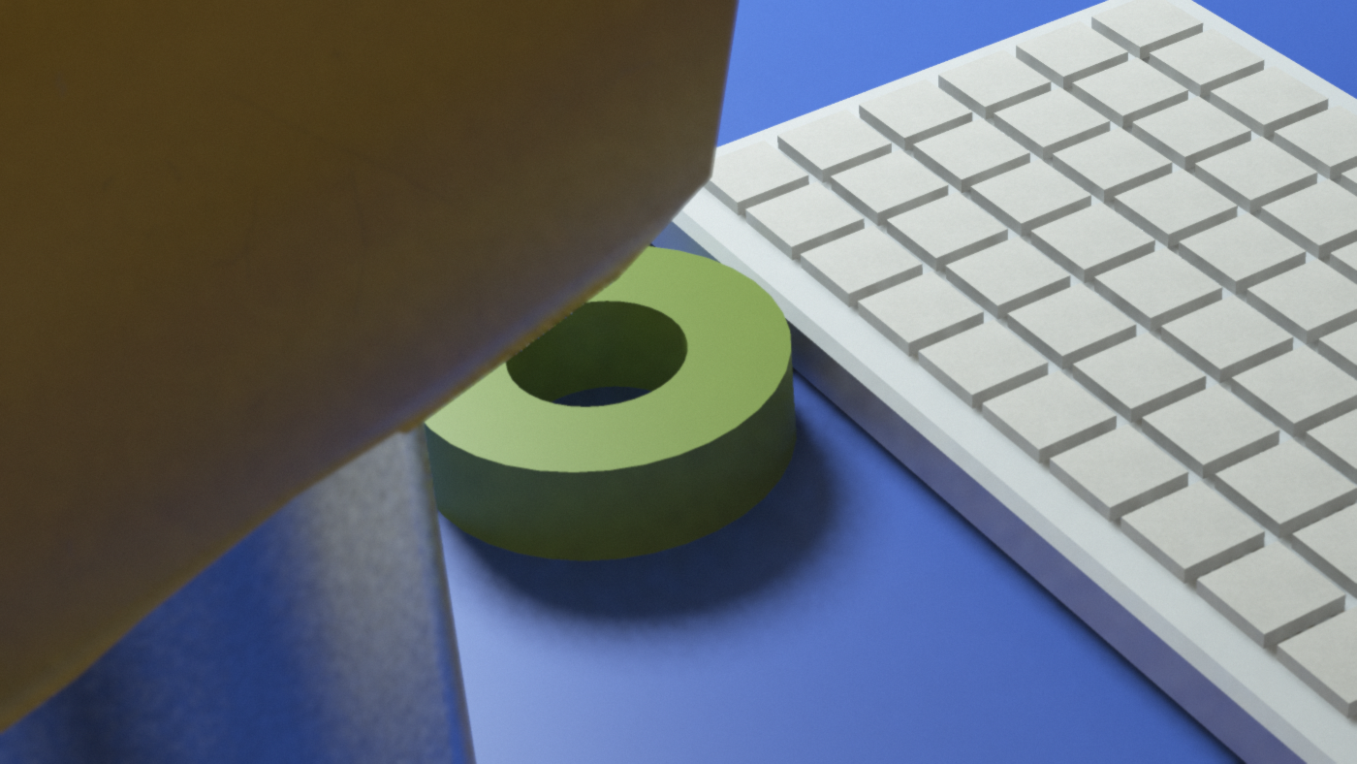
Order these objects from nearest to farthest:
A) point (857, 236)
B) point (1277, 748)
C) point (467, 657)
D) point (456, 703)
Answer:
1. point (456, 703)
2. point (1277, 748)
3. point (467, 657)
4. point (857, 236)

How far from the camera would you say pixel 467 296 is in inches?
9.82

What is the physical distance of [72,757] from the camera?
0.254m

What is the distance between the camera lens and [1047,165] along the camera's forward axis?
55.8 cm

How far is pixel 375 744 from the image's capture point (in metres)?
0.275

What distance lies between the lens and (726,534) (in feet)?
1.646

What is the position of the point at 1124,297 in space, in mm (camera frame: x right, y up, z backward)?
(79, 15, -520)

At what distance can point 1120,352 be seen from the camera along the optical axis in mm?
507

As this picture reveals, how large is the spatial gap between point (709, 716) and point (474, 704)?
0.038 metres

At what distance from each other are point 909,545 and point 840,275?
0.060 meters

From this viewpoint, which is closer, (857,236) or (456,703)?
(456,703)

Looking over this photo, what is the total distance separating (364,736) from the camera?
0.895 ft

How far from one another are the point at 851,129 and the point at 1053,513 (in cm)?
12.2

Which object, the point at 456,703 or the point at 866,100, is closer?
the point at 456,703

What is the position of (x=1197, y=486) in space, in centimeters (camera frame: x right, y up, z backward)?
(8.4, -1.7, -47.6)

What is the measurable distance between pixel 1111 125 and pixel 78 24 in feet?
1.260

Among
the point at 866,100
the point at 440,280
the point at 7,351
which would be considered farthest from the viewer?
the point at 866,100

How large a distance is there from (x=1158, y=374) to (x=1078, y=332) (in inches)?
0.73

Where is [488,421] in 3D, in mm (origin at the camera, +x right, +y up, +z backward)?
(-32, -7, -501)

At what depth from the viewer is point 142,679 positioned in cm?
25.1

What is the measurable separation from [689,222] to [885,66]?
8.8 centimetres

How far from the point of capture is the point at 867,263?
535 mm

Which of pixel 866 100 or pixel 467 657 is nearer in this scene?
pixel 467 657
